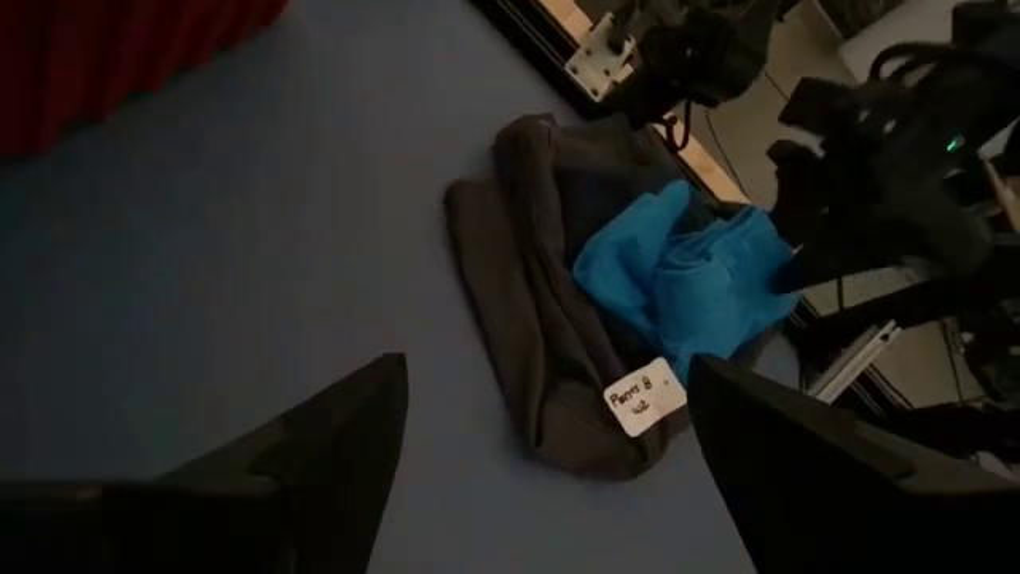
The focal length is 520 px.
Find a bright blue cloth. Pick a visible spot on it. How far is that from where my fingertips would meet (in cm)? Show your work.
Where the fingertips would meet: at (561, 382), depth: about 11.0 cm
Bright blue cloth: at (686, 278), depth: about 34.3 cm
Forward = object depth - fingertip depth = 34.3 - 11.0 = 23.3 cm
Right of the fingertips: about 10.4 cm
Down from the fingertips: about -2.8 cm
Distance = sqrt(forward^2 + right^2 + down^2) = sqrt(23.3^2 + 10.4^2 + (-2.8)^2) = 25.7 cm
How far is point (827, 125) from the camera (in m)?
0.34
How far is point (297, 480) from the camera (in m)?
0.06
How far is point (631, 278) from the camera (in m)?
0.37
